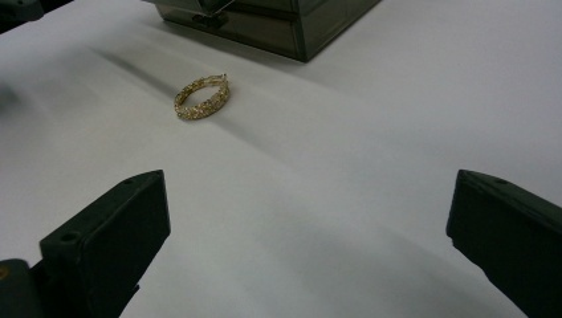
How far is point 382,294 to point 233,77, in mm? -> 188
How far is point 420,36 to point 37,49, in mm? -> 473
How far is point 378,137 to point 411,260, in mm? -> 70
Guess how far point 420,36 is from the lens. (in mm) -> 215
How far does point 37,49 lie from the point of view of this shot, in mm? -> 389
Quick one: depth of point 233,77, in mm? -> 235
